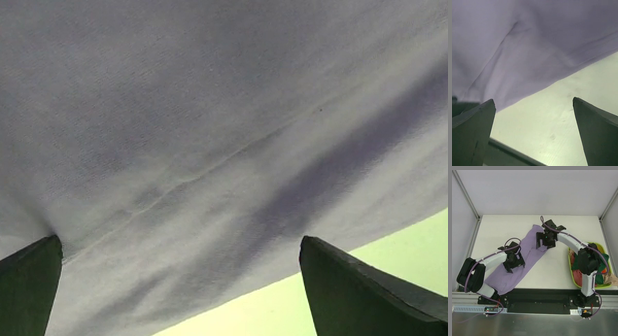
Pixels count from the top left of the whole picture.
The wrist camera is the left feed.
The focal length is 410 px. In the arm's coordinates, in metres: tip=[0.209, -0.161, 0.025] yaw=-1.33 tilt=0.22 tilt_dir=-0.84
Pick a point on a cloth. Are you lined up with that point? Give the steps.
Cloth: at (161, 79)
Spot straight below the gripper: (170, 228)
Offset right in the picture ≈ -0.001 m
Offset up in the picture ≈ 0.062 m
Picture right, in the arm's axes = (cos(yaw), sin(yaw)) = (cos(-1.33), sin(-1.33)) = (0.238, -0.971)
Picture up, in the arm's axes = (-sin(yaw), cos(yaw)) = (0.971, 0.238)
Move = offset right × picture right + offset up × picture up = -0.001 × (0.238, -0.971) + 0.062 × (0.971, 0.238) = (0.060, 0.016) m
Goal = tip + move = (0.209, -0.161) + (0.060, 0.016) = (0.269, -0.145) m
Distance to move = √(0.060² + 0.016²) = 0.062 m
Lined up (within 0.02 m)? 0.062 ≥ 0.02, so no
